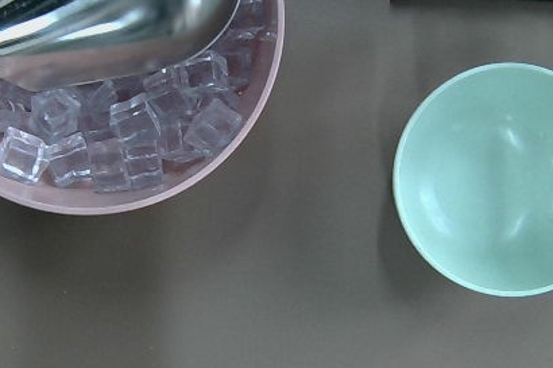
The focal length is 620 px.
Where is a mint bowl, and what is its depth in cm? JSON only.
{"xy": [510, 181], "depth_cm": 39.9}
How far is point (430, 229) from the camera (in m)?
0.391
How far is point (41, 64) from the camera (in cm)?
32.6
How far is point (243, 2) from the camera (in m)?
0.340
